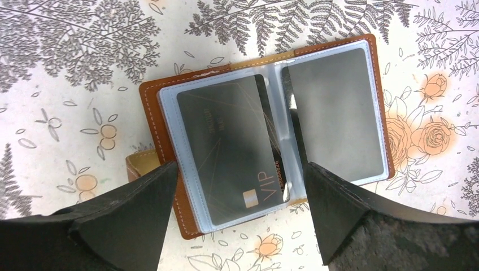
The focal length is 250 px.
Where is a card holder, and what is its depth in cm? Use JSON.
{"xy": [277, 112], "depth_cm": 15.6}
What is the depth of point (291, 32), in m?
0.163
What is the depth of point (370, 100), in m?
0.155
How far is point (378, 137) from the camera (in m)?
0.159
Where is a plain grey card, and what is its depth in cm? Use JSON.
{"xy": [326, 82], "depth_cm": 15.5}
